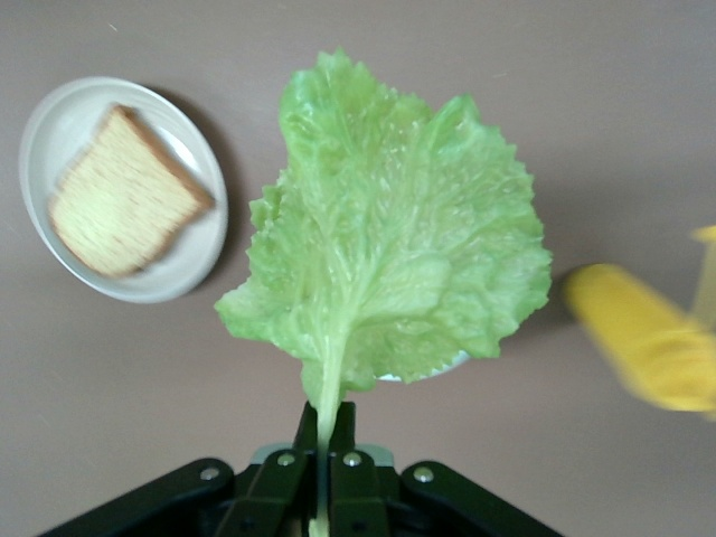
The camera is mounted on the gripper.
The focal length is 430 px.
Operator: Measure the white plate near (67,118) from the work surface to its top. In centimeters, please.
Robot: It's 2.7 centimetres tall.
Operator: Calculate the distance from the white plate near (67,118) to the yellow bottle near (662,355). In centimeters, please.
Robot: Close to 48.9 centimetres.
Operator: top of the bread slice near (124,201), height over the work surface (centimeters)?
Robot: It reaches 2.6 centimetres.
